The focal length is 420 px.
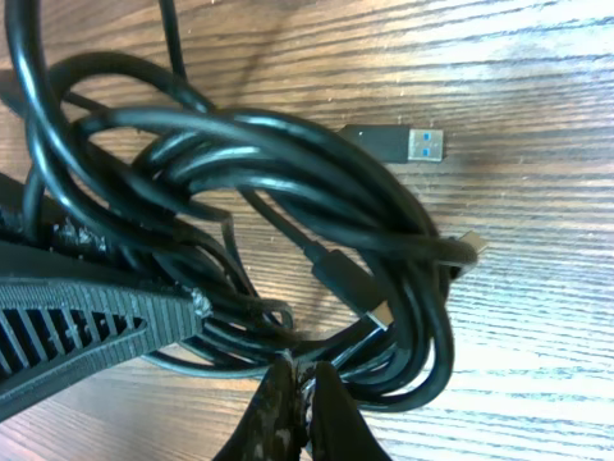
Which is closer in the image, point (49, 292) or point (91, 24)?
point (49, 292)

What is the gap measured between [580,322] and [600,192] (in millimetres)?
50

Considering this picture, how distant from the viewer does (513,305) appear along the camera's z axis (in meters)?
0.17

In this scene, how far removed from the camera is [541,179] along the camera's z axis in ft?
0.49

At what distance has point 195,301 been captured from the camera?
0.366 feet

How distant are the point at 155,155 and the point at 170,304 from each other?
1.72 inches

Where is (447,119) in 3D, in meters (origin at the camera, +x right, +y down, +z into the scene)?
(0.054, -0.042, 0.158)

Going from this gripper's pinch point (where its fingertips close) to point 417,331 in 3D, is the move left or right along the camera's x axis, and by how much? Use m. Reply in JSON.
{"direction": "right", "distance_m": 0.026}

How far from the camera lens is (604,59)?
0.430ft

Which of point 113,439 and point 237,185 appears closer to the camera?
point 237,185

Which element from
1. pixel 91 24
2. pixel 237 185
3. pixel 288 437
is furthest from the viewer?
pixel 91 24

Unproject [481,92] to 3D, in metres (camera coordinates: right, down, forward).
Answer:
(0.064, -0.050, 0.150)

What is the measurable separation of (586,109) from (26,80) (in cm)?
15.7

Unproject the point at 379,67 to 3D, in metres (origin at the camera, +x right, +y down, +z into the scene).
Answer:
(0.029, -0.065, 0.164)

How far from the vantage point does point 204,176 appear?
3.42 inches

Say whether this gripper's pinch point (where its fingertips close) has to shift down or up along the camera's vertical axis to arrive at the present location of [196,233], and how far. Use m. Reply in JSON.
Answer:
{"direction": "up", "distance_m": 0.034}

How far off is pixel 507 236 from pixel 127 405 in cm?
29.7

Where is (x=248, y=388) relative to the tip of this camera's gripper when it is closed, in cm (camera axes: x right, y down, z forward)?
(-3.6, 6.0, 15.4)

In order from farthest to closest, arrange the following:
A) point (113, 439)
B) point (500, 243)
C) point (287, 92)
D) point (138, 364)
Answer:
point (113, 439)
point (138, 364)
point (287, 92)
point (500, 243)

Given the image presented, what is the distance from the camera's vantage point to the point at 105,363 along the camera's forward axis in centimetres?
11.7

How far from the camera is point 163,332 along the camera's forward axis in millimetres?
116

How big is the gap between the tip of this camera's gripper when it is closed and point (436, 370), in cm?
3.1

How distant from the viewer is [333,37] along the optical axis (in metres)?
0.17

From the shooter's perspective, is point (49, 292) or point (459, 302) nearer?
point (49, 292)

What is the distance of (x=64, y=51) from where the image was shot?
24.6 cm

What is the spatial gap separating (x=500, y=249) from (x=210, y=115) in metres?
0.13

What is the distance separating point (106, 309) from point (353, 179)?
0.07 m
